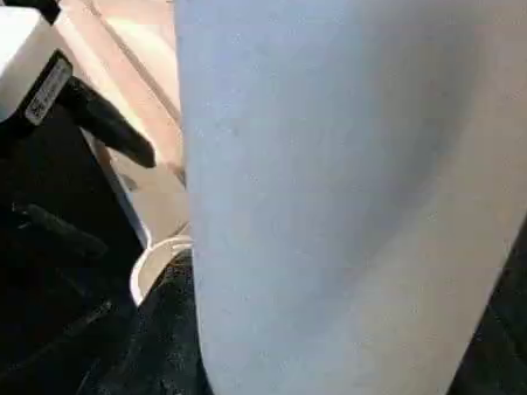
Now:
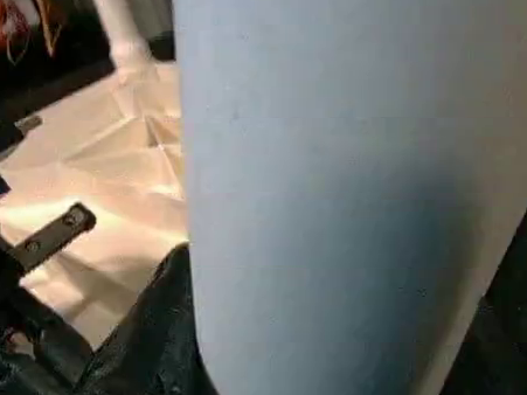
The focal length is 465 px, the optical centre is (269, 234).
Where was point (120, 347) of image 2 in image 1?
on the gripper
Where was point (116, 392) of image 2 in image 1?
on the gripper
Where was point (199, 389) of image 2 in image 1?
on the gripper
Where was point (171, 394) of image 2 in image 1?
on the gripper
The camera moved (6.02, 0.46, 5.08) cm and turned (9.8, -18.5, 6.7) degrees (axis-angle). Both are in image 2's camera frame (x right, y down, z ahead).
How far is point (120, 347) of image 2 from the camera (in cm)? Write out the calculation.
Match in image 1: it moves with the camera, so can't triangulate
Depth by eye ≈ 6.9 cm
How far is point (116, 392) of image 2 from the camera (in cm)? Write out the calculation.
Match in image 1: it moves with the camera, so can't triangulate
Depth by eye ≈ 6.2 cm
